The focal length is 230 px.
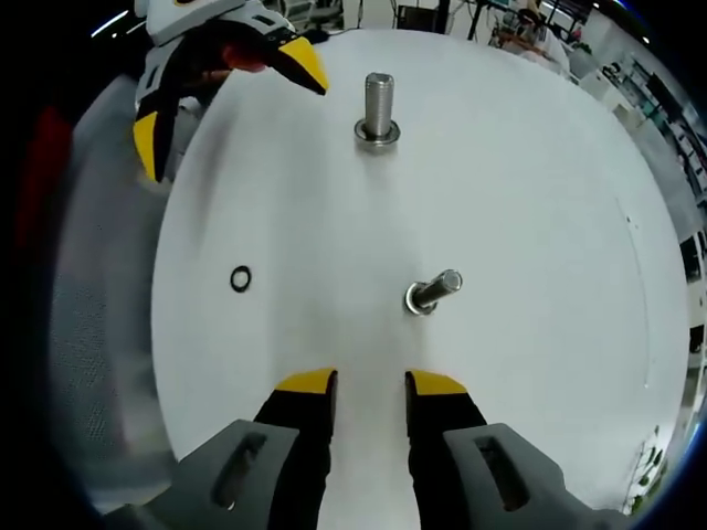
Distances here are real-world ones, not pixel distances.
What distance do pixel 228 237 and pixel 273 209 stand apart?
0.138 ft

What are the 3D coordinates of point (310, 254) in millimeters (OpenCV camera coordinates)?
(-34, -10, 153)

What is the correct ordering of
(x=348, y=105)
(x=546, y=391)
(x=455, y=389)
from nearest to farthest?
(x=455, y=389)
(x=546, y=391)
(x=348, y=105)

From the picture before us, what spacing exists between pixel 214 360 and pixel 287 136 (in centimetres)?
19.8

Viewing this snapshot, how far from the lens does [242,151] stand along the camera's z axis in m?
0.183

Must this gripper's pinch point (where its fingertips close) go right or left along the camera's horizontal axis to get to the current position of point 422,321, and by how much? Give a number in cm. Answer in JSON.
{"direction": "right", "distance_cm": 3.4}

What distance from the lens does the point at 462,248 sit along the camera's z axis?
0.152 metres

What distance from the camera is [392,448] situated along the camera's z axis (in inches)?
4.61

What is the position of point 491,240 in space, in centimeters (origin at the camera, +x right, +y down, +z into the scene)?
(9.5, -2.2, 15.4)

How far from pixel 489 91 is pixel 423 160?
20.3 cm

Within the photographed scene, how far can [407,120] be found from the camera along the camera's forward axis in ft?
0.617

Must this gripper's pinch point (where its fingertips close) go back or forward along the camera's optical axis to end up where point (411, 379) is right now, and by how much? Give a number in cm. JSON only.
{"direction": "back", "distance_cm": 3.3}

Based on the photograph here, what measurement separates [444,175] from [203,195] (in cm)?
21.0

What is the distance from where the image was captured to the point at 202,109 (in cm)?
21.9

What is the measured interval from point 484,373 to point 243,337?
0.161m

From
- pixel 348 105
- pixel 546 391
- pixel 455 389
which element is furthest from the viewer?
pixel 348 105

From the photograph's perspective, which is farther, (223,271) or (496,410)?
(223,271)

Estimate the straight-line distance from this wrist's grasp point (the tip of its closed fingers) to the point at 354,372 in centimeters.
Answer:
1.1

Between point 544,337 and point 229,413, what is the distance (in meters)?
0.236

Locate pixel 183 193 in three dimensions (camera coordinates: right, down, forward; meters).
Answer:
(-0.175, -0.075, 0.174)

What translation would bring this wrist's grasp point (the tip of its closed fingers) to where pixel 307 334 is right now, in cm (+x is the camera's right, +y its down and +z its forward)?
(-3.7, -2.2, 1.4)

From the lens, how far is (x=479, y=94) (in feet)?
0.686

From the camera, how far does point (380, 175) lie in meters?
0.169

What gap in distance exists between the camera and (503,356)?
0.430 feet

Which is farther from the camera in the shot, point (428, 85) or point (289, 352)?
point (428, 85)

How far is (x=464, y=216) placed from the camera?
0.159 meters
